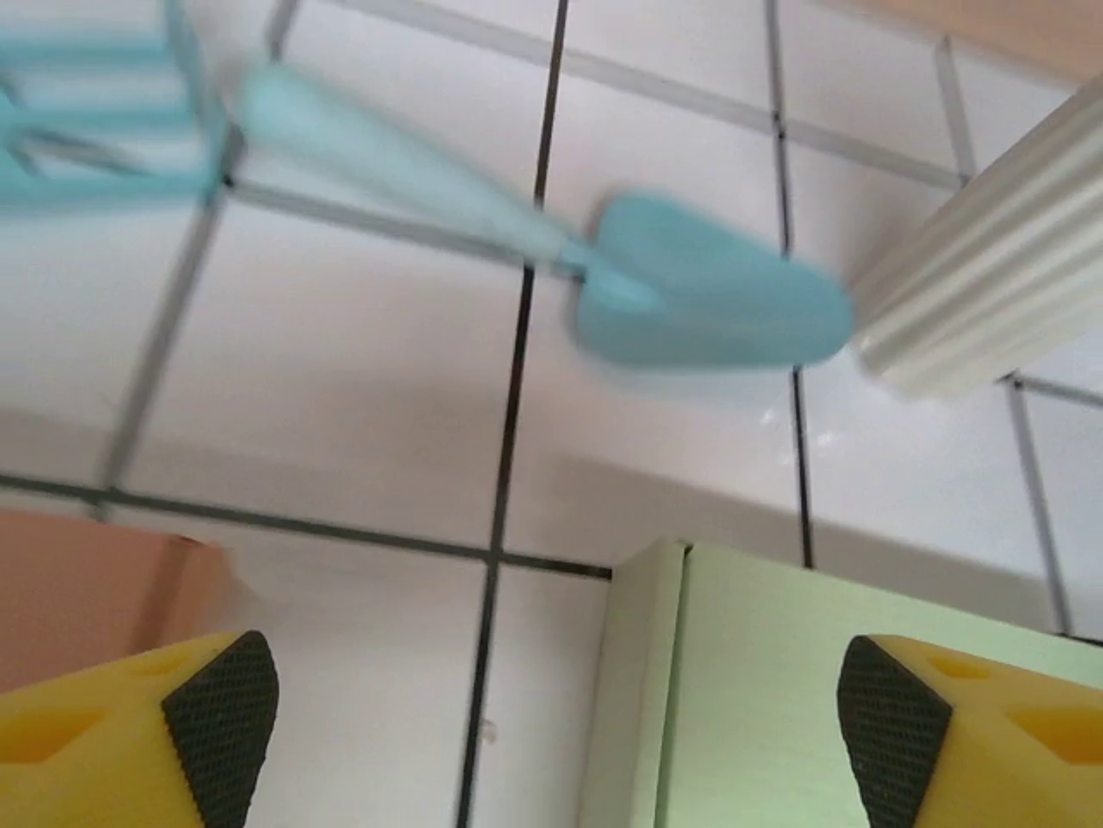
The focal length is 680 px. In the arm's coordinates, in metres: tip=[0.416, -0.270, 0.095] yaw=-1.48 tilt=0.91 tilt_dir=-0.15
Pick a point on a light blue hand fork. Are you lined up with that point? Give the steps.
Light blue hand fork: at (74, 133)
Going straight down, the gripper lands at: (449, 689)
Gap right in the picture ≈ -0.122 m
Gap up in the picture ≈ 0.151 m
Picture right, in the arm's axes = (cos(yaw), sin(yaw)) = (cos(-1.48), sin(-1.48)) = (0.091, -0.996)
Picture up, in the arm's axes = (-sin(yaw), cos(yaw)) = (0.996, 0.091)
Move = gap right × picture right + gap up × picture up = -0.122 × (0.091, -0.996) + 0.151 × (0.996, 0.091) = (0.139, 0.135) m
Goal = tip + move = (0.416, -0.270) + (0.139, 0.135) = (0.555, -0.135) m
Length of the move = √(0.139² + 0.135²) = 0.194 m
Lined up (within 0.02 m)? 0.194 ≥ 0.02, so no
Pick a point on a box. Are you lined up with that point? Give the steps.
Box: at (726, 642)
Going straight down, the gripper lands at: (449, 689)
Gap right in the picture ≈ 0.057 m
Gap up in the picture ≈ 0.010 m
Picture right, in the arm's axes = (cos(yaw), sin(yaw)) = (cos(-1.48), sin(-1.48)) = (0.091, -0.996)
Picture up, in the arm's axes = (-sin(yaw), cos(yaw)) = (0.996, 0.091)
Move = gap right × picture right + gap up × picture up = 0.057 × (0.091, -0.996) + 0.010 × (0.996, 0.091) = (0.015, -0.056) m
Goal = tip + move = (0.416, -0.270) + (0.015, -0.056) = (0.431, -0.326) m
Length of the move = √(0.015² + (-0.056)²) = 0.058 m
Lined up (within 0.02 m)? 0.058 ≥ 0.02, so no
